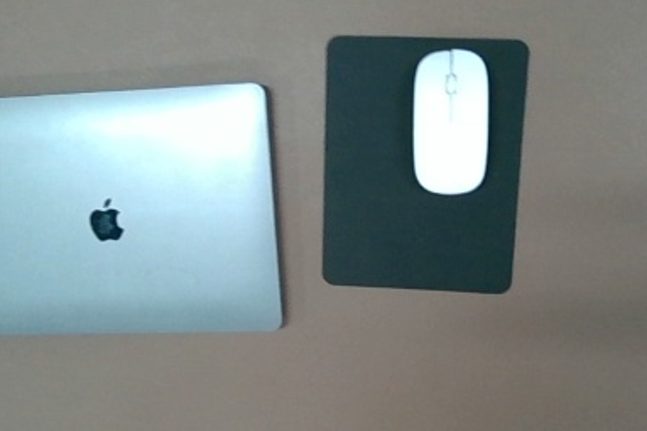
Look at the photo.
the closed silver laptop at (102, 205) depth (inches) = 22.8
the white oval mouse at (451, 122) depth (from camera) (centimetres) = 52.1
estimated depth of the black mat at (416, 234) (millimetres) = 566
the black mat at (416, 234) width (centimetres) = 16.4
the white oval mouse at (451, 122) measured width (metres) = 0.061
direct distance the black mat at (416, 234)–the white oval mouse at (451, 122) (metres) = 0.100
